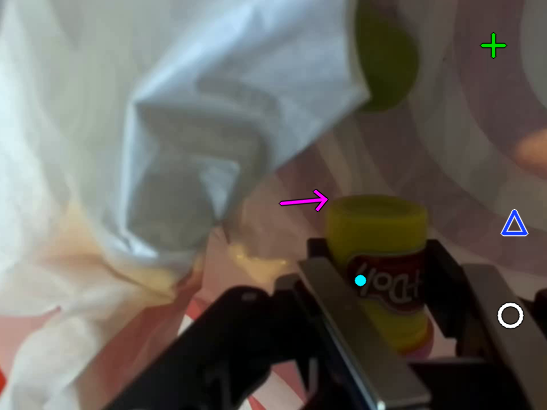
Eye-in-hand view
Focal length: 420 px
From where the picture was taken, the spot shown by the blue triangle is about 17.3cm away.
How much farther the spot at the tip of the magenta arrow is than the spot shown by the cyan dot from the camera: 4.7cm.
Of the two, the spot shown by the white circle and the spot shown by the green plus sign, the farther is the spot shown by the green plus sign.
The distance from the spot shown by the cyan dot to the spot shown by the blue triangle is 7.9cm.
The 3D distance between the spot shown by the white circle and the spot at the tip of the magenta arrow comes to 10.4cm.
